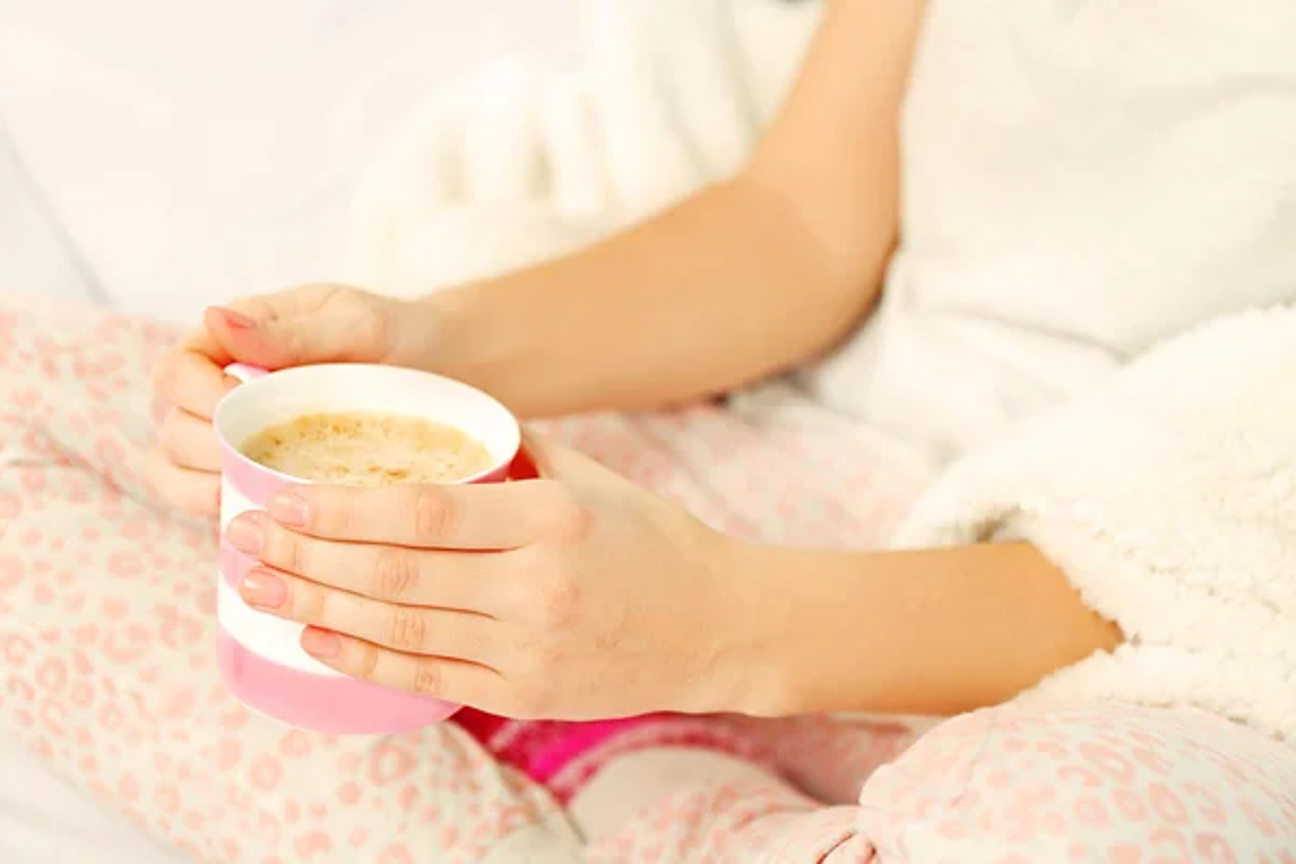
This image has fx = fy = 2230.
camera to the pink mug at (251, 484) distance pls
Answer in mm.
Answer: around 609 millimeters
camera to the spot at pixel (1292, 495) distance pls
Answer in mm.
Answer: around 680 millimeters
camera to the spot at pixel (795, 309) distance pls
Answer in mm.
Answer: around 869 millimeters
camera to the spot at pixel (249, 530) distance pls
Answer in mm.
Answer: around 601 millimeters
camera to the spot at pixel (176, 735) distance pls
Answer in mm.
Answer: around 692 millimeters
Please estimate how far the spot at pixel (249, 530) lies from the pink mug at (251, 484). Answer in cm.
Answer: around 1.5 centimeters
